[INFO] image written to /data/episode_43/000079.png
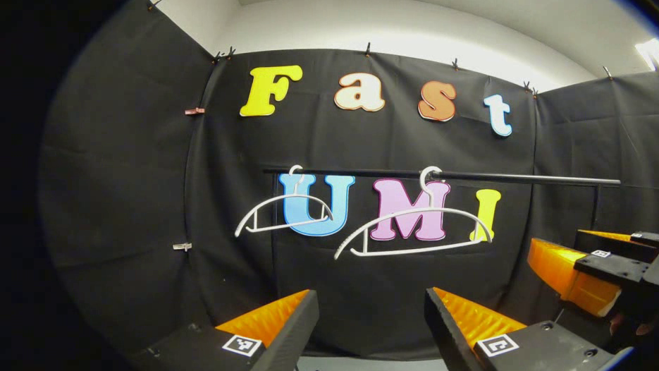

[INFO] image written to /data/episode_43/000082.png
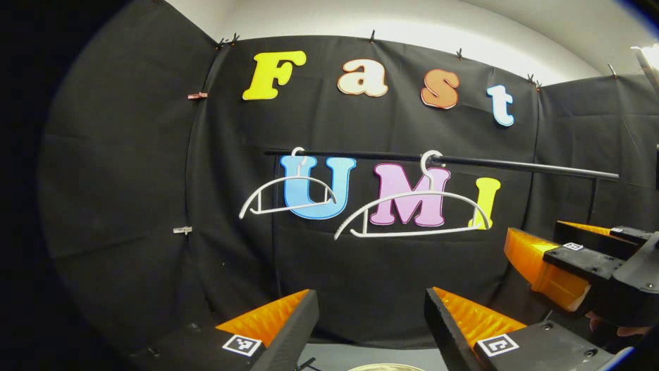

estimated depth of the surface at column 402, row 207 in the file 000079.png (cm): 93.4
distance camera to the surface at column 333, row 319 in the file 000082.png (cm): 100.5
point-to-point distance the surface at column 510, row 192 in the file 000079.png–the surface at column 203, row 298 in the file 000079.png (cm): 175.3
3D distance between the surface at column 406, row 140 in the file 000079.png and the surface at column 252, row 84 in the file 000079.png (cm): 83.8
